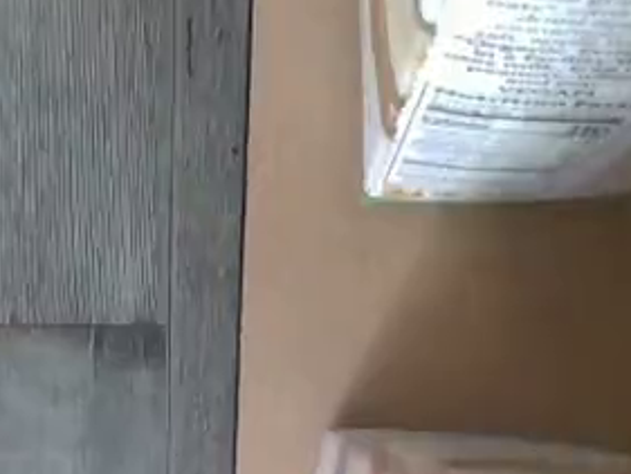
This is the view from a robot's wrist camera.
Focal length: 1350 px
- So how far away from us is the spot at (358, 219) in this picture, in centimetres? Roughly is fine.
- Roughly 33 cm.
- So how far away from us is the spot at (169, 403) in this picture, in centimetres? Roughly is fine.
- Roughly 40 cm.
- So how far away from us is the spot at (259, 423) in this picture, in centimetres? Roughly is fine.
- Roughly 33 cm.
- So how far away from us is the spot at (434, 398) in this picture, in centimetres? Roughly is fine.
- Roughly 33 cm.
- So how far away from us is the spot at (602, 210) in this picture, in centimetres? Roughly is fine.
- Roughly 33 cm.
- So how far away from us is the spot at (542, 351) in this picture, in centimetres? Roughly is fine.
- Roughly 33 cm.
